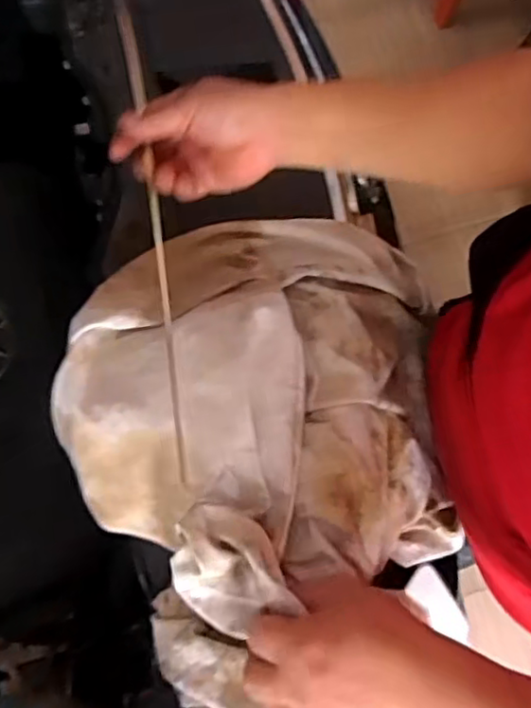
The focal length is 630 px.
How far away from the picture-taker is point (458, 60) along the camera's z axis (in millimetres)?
1964

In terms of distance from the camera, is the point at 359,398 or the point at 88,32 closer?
the point at 359,398

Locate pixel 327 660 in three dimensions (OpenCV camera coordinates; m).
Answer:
(0.041, 0.187, 0.421)

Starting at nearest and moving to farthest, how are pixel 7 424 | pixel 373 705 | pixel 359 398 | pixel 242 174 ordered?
pixel 373 705 < pixel 242 174 < pixel 359 398 < pixel 7 424

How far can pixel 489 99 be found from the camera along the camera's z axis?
0.43 metres

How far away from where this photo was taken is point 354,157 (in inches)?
18.65

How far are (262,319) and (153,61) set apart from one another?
36.9cm

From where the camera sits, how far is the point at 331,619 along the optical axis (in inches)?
17.22

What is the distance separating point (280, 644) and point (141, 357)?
23.2 cm

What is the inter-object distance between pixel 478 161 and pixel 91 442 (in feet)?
1.21

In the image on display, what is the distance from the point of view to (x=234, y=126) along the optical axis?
1.517ft

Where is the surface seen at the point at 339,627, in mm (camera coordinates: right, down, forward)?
(49, 172, 431)

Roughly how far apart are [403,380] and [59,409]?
13.51 inches

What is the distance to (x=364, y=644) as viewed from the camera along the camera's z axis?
1.385 ft

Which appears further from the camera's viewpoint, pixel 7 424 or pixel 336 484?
pixel 7 424

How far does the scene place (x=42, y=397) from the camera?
0.69m

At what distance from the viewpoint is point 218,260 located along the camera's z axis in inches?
23.49

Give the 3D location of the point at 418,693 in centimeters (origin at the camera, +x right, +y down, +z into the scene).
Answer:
(9.5, 20.2, 40.8)

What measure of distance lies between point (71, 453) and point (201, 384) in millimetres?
118

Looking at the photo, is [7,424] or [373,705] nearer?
[373,705]

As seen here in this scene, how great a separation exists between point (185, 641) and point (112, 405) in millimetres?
182

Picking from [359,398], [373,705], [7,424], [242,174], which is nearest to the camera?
[373,705]

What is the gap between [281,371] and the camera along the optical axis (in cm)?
52.6
